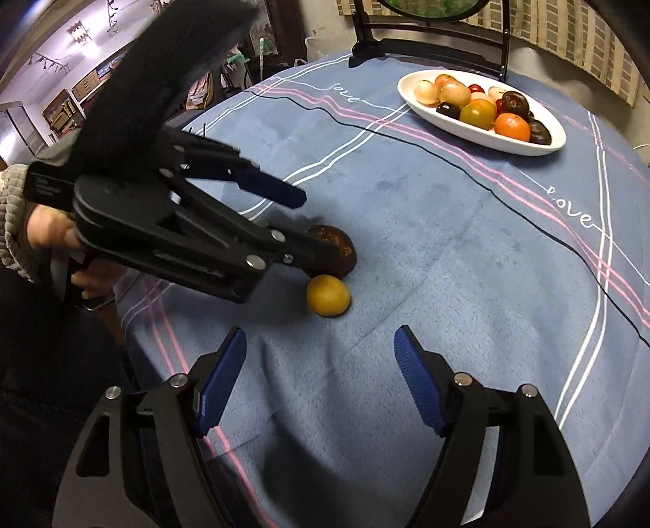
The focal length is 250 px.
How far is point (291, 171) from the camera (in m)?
0.26
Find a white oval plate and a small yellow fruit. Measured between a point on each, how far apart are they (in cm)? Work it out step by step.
White oval plate: pixel (486, 138), depth ≈ 19.2 cm
Small yellow fruit: pixel (328, 295), depth ≈ 15.2 cm
Gap across the image ≈ 22.4 cm
Depth gap = 19.2 - 15.2 = 4.0 cm
Straight-line distance = sqrt(gap across the image^2 + depth gap^2) = sqrt(22.4^2 + 4.0^2) = 22.8 cm
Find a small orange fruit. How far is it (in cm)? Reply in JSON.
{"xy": [508, 125], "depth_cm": 18.5}
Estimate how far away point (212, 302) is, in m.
0.18
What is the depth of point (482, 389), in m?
0.07
